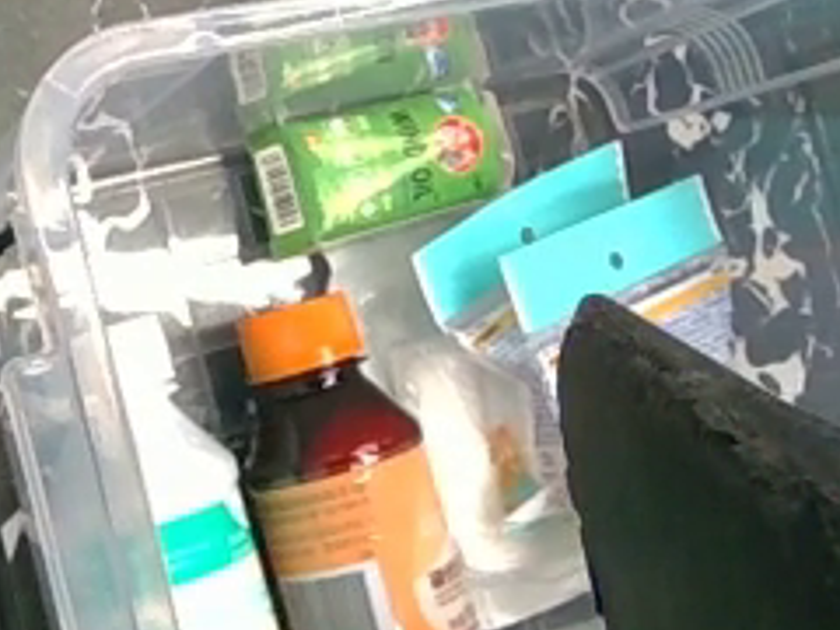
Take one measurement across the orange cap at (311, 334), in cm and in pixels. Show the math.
Real span ≈ 2.7 cm
Opposite edges: (246, 352), (354, 323)
Span in the image = √((354 - 246)² + (352 - 323)²) = 112 px
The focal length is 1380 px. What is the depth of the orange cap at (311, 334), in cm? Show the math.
Distance from the camera = focal length · real span / span in the image = 1380 · 2.7 / 112 = 33.3 cm
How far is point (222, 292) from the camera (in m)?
0.359
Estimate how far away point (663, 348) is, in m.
0.121
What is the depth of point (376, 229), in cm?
35.9
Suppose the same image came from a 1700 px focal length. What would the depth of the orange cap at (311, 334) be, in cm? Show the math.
Distance from the camera = focal length · real span / span in the image = 1700 · 2.7 / 112 = 41.0 cm
